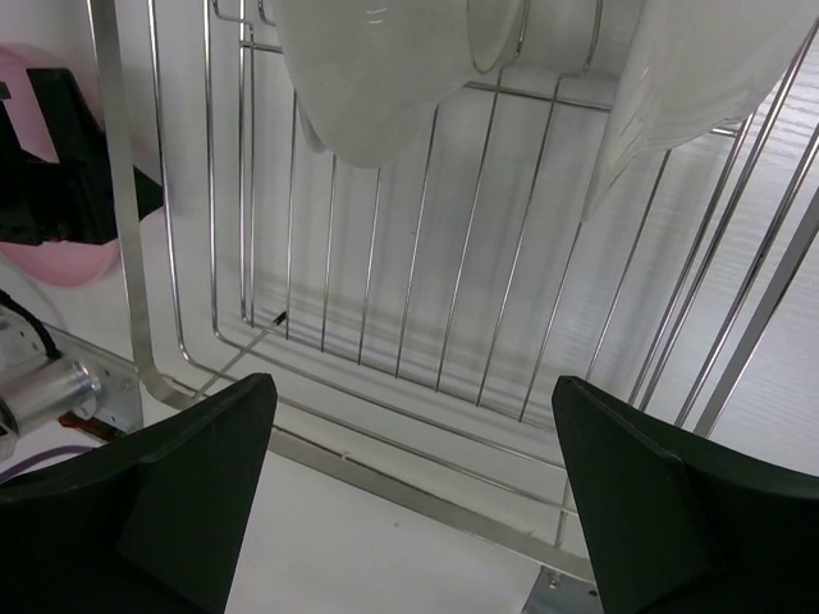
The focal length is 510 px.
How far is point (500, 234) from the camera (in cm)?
30.7
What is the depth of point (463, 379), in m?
0.356
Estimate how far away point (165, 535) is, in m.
0.086
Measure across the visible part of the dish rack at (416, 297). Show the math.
Physical size ≈ 32.0 cm
Edge pixels: (127, 291), (785, 291)
Size in the image = 785 - 127 = 658 px
